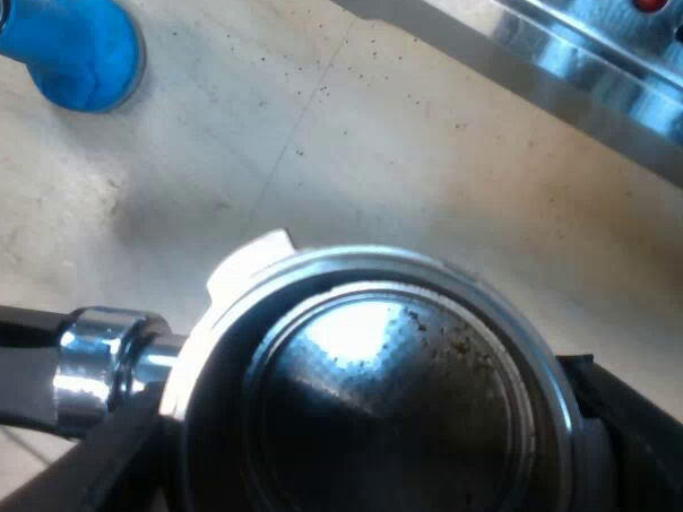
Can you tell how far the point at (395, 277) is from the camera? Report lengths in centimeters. 10.0
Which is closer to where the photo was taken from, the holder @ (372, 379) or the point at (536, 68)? holder @ (372, 379)
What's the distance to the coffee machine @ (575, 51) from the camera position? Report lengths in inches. 8.4
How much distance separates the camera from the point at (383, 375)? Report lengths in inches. 4.3
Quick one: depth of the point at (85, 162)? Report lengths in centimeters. 30.8
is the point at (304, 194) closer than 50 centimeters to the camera Yes
